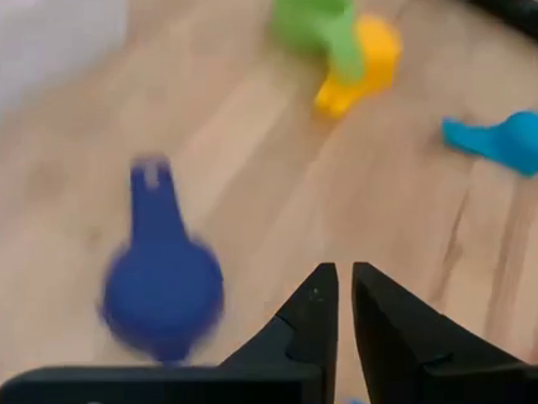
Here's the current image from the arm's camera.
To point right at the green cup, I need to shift 0.006 meters left and 0.095 meters up.
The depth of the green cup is 0.380 meters.
